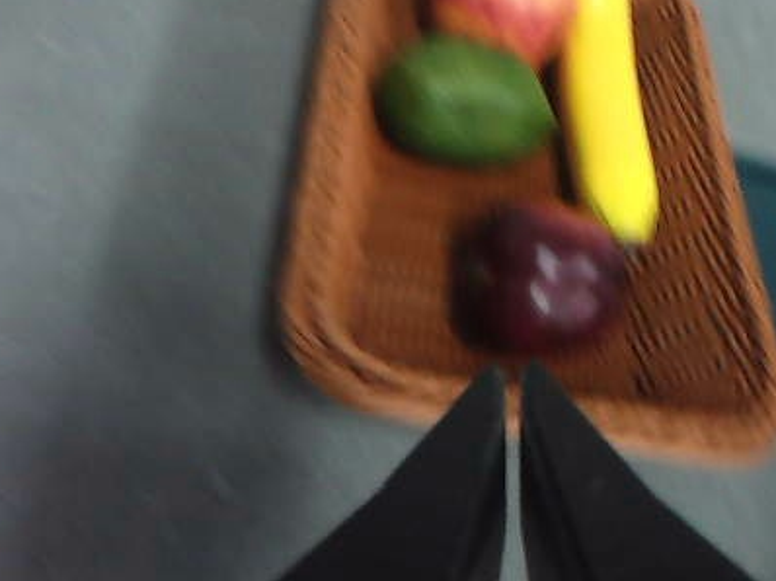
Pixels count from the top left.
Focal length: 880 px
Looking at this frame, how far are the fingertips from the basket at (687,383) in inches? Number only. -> 10.2
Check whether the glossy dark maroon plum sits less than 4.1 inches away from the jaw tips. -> nope
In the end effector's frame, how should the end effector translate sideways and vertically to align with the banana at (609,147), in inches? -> right by 1.7 / down by 2.2
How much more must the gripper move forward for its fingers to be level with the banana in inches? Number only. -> 10.9
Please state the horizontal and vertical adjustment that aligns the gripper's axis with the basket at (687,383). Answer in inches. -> right by 2.8 / down by 5.4
